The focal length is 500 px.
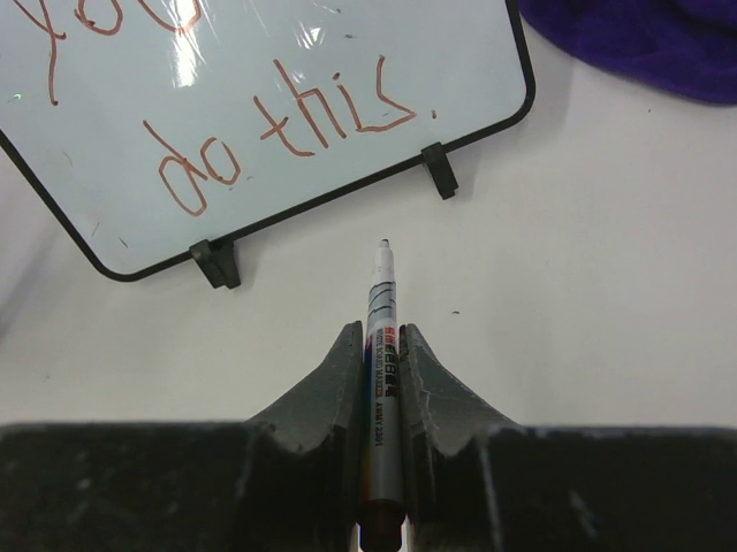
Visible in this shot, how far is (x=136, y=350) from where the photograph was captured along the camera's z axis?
1.085 feet

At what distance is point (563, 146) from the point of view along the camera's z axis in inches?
12.40

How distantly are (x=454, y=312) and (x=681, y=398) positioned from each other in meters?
0.12

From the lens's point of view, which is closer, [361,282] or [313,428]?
[313,428]

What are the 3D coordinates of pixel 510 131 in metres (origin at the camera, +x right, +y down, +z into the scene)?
(0.096, -0.097, 0.331)

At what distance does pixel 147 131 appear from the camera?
11.43 inches

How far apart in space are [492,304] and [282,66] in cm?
17.8

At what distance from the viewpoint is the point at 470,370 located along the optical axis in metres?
0.27

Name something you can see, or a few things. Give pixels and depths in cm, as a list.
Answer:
- silver marker (381, 311): 16.2 cm
- whiteboard (362, 58): 27.6 cm

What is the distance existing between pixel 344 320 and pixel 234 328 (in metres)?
0.07

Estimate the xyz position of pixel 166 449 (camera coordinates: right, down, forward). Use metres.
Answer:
(-0.014, 0.012, 0.034)

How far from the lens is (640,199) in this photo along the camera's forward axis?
28.7 cm

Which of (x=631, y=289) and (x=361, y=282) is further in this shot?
(x=361, y=282)

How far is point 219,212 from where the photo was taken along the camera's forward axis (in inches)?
12.35

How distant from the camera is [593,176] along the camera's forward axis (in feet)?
0.99

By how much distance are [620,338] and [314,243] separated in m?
0.19

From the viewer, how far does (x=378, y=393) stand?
0.374ft

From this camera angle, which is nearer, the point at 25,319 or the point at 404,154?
the point at 404,154
